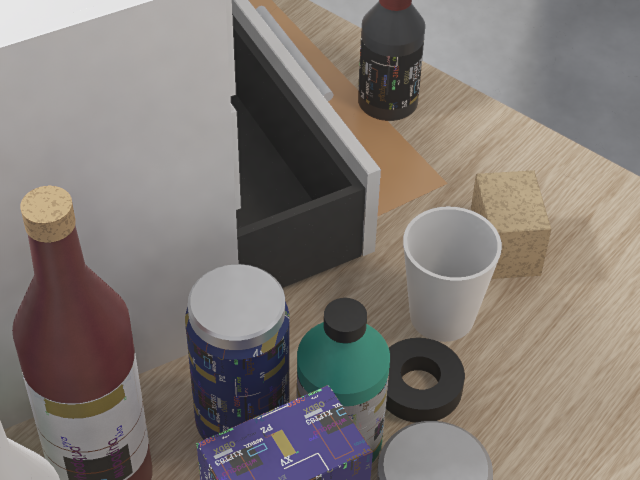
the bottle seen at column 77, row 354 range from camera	83 cm
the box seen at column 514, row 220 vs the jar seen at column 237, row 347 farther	the box
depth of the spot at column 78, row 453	90 cm
